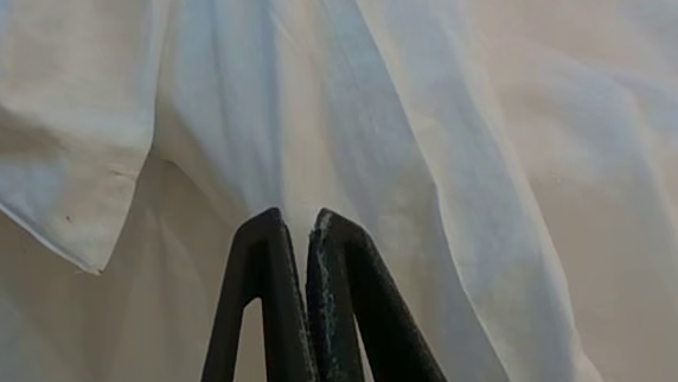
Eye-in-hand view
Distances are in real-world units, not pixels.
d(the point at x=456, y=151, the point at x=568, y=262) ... 0.056 m.
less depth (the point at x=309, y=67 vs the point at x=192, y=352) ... The point at x=309, y=67.
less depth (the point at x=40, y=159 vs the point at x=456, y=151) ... The point at x=456, y=151.
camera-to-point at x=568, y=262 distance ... 0.282 m.
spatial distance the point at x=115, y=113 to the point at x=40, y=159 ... 0.039 m.
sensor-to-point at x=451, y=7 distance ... 0.302 m.
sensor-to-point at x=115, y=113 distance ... 0.328 m.
